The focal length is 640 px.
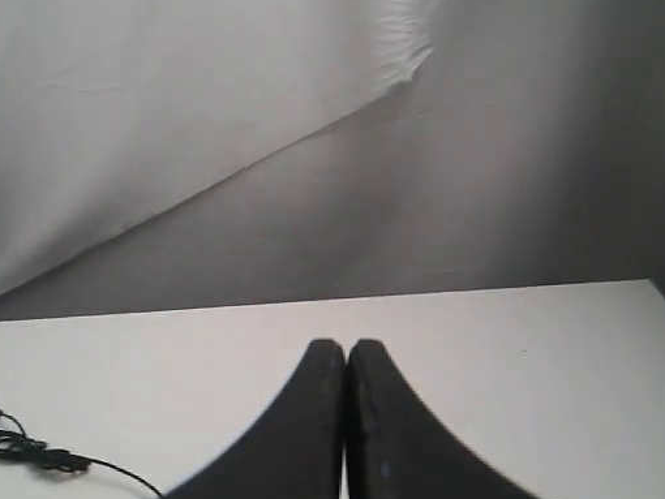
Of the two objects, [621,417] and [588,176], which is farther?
[588,176]

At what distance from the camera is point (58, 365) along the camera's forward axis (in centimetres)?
68.4

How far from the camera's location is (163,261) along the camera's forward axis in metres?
0.984

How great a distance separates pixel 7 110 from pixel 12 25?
11.6cm

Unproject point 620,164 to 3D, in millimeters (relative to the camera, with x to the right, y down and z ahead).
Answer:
(404, -119, 905)

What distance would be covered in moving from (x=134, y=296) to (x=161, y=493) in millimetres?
545

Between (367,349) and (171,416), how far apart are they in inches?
20.52

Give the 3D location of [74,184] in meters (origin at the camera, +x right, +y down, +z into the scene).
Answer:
(-0.365, -0.093, 0.919)

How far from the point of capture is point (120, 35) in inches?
31.88

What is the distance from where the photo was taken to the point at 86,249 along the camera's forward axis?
971mm

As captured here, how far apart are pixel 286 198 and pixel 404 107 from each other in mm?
215

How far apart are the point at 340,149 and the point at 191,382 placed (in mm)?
408

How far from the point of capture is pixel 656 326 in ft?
2.137

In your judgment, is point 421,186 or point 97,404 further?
point 421,186

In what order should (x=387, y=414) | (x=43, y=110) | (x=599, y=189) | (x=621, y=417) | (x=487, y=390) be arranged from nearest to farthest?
(x=387, y=414) < (x=621, y=417) < (x=487, y=390) < (x=43, y=110) < (x=599, y=189)

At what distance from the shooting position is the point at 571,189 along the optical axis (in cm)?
92.4

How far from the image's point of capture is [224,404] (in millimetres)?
600

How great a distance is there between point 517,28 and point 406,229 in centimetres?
31.7

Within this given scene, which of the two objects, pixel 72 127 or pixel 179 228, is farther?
pixel 179 228

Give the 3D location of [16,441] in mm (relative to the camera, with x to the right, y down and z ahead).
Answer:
(-275, 166, 569)

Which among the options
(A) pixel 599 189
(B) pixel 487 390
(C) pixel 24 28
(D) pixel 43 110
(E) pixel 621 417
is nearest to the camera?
(E) pixel 621 417

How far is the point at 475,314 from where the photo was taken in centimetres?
70.0

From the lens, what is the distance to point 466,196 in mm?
931
